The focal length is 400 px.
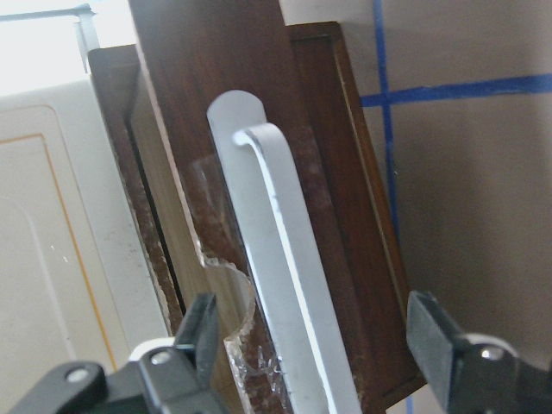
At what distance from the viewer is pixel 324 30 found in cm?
34.4

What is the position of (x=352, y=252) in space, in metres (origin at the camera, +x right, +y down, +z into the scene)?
(0.059, 0.040, 0.342)

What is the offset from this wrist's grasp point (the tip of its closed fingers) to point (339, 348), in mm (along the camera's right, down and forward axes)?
(15, 27, 27)

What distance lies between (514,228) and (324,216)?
127mm

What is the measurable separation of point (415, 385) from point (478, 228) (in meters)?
0.157

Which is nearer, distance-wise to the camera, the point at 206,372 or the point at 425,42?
the point at 206,372

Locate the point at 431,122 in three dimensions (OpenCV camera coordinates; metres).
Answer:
(0.107, -0.060, 0.290)

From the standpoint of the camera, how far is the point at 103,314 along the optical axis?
0.902 ft

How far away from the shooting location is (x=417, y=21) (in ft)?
0.898

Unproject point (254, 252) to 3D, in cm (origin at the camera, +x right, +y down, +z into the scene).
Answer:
(-1.4, 2.2, 19.2)

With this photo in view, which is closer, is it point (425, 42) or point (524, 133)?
point (524, 133)

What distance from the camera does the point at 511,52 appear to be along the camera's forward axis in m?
0.222

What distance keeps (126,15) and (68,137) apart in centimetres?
12.7

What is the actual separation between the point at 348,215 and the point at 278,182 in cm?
18.1

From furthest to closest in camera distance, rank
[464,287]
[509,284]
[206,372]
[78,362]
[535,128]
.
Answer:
[464,287]
[509,284]
[535,128]
[206,372]
[78,362]

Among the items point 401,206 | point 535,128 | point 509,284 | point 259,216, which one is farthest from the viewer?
point 401,206

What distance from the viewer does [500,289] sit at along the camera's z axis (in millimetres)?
278

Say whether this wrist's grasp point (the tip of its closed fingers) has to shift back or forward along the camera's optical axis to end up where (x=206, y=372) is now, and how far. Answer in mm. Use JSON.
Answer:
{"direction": "back", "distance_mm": 34}

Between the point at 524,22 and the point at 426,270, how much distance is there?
0.656 ft

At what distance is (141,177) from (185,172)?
0.345 feet

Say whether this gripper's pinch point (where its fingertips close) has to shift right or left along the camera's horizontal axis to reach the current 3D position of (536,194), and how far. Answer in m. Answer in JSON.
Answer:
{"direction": "right", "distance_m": 0.136}

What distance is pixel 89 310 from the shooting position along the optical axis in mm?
272

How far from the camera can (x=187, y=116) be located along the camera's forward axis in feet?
0.622

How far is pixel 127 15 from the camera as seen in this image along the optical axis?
179mm

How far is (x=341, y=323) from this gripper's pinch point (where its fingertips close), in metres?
0.091

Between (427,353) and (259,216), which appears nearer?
(427,353)

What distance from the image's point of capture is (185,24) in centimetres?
18.9
